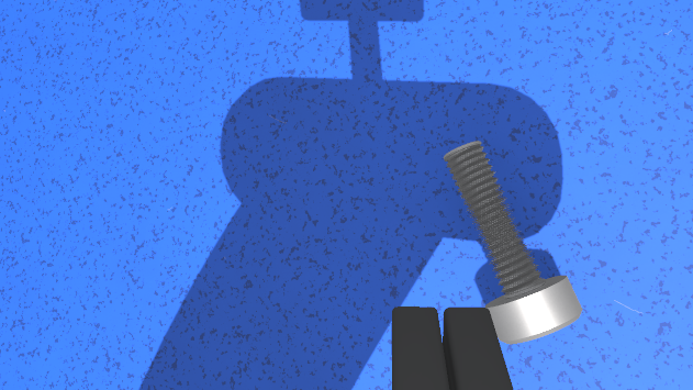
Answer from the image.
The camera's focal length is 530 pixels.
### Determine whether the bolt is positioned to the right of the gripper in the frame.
yes

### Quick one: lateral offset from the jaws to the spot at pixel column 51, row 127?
23.0 centimetres to the left

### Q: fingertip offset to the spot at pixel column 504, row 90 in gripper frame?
5.0 centimetres to the right / 0.7 centimetres up / 18.0 centimetres forward

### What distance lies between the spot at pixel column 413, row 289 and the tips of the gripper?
17.2 centimetres

